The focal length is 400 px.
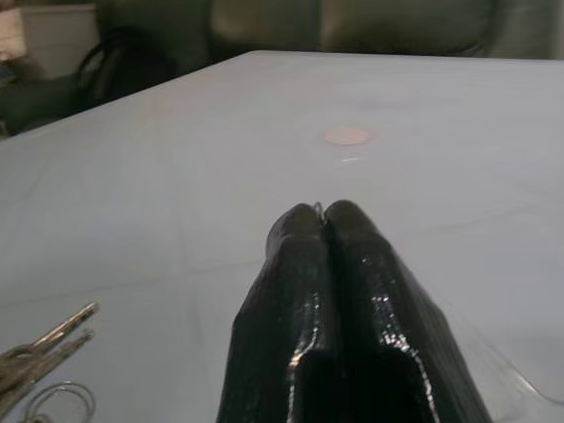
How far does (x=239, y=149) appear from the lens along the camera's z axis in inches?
14.12

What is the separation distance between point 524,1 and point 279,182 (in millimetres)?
1110

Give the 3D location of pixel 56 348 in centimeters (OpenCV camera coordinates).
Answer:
(-9.3, 5.6, 17.0)

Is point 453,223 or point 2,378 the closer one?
point 2,378

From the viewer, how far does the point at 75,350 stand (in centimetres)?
16.9

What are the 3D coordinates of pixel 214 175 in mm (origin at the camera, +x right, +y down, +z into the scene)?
(-52, -28, 316)

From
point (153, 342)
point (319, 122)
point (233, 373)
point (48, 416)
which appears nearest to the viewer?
point (233, 373)

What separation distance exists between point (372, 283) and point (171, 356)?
12.8 centimetres

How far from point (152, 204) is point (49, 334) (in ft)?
0.391

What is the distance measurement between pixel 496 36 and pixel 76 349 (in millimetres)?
1280

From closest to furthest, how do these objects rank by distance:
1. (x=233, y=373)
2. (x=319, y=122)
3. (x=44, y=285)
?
(x=233, y=373) < (x=44, y=285) < (x=319, y=122)

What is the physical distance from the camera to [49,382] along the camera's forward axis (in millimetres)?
158

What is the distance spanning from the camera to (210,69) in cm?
71.5

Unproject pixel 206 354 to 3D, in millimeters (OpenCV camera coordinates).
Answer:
(-31, 58, 168)

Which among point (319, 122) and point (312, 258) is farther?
point (319, 122)

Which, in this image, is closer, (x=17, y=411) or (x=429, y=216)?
(x=17, y=411)

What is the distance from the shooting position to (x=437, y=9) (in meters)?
1.105

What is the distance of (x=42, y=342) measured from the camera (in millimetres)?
174

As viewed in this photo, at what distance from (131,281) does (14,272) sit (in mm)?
72

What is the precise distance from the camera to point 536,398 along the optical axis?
0.454 ft

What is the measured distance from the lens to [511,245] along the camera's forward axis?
212mm

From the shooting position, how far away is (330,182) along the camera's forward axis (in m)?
0.292
